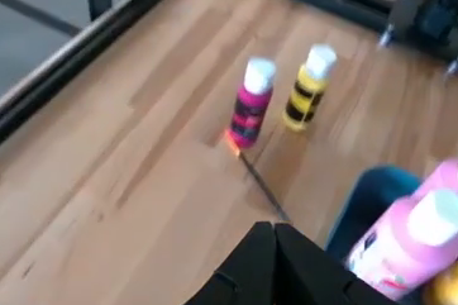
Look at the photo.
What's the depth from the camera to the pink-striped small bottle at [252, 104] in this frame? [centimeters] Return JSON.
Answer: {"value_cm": 40.1}
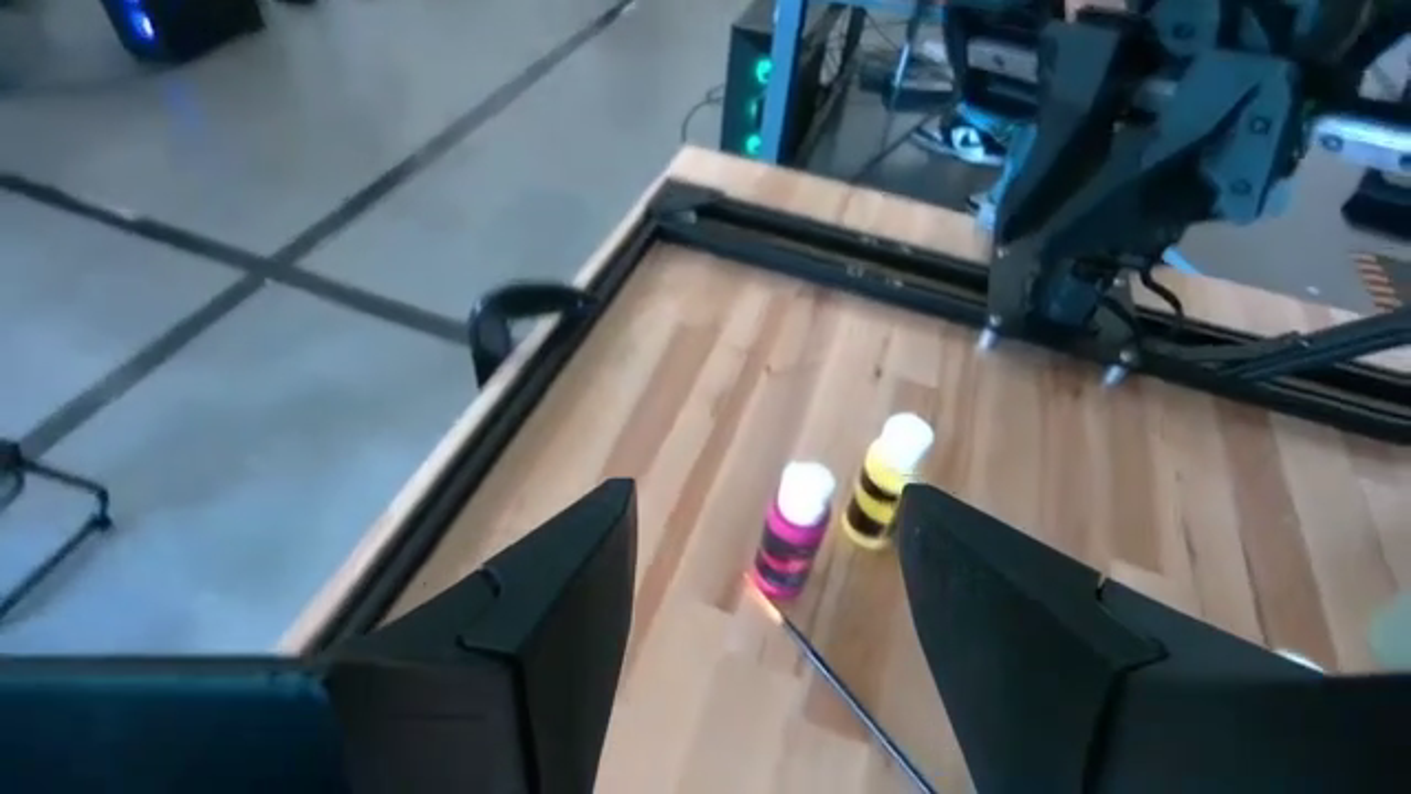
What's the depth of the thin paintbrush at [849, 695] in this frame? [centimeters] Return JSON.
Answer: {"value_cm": 39.1}
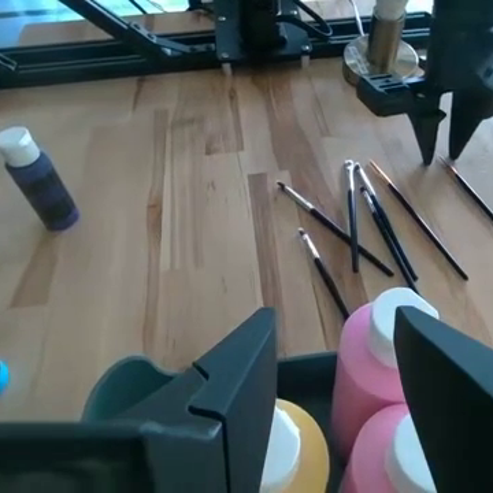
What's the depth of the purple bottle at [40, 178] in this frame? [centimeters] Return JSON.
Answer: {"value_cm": 38.0}
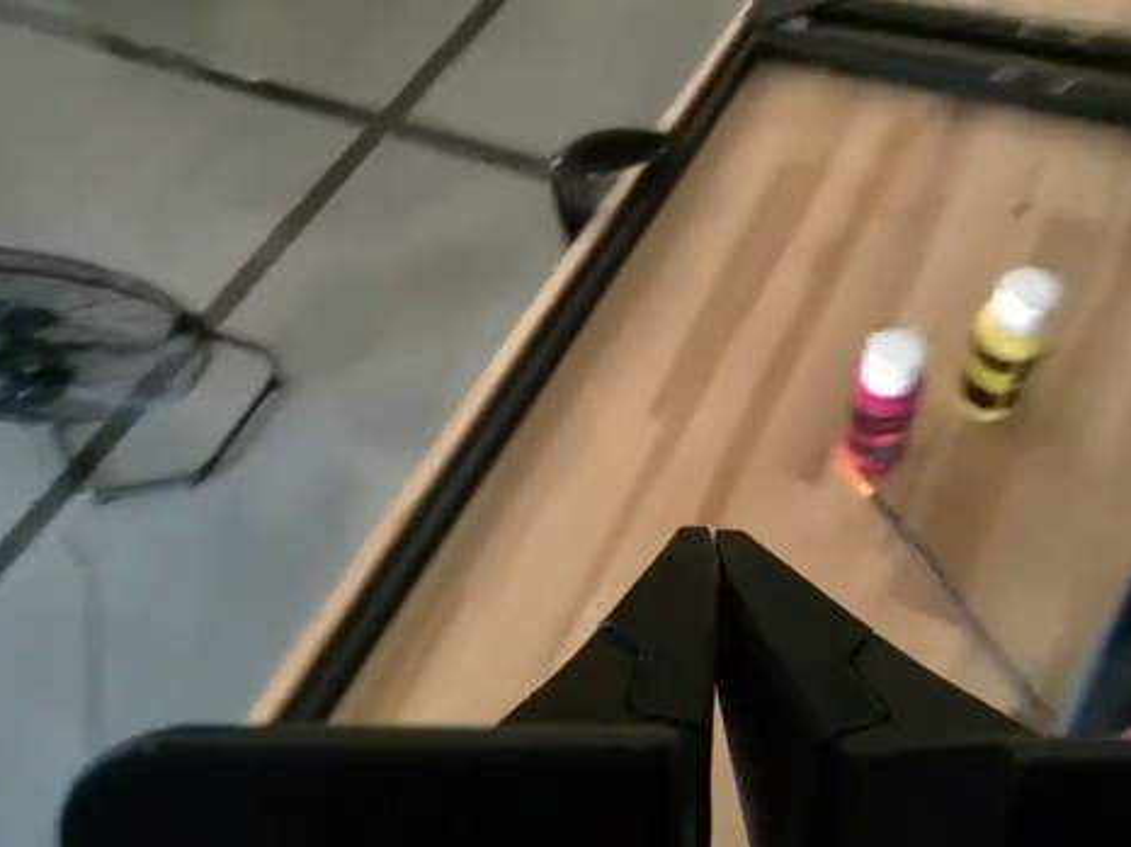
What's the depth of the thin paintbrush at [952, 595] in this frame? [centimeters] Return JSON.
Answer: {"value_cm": 40.1}
